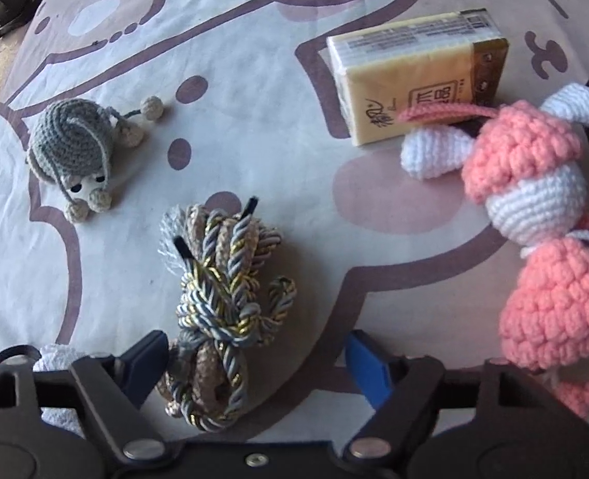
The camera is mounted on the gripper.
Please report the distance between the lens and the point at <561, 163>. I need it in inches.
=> The camera is 4.5 inches from the point at <561, 163>.
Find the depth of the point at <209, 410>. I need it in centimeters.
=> Around 12.7 centimeters.
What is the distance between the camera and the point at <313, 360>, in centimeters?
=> It's 16.5 centimeters away.
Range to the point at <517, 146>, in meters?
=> 0.121 meters or so.
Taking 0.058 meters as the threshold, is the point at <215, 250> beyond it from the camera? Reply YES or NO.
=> YES
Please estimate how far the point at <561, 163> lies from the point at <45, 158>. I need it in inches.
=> Estimated: 9.5 inches.
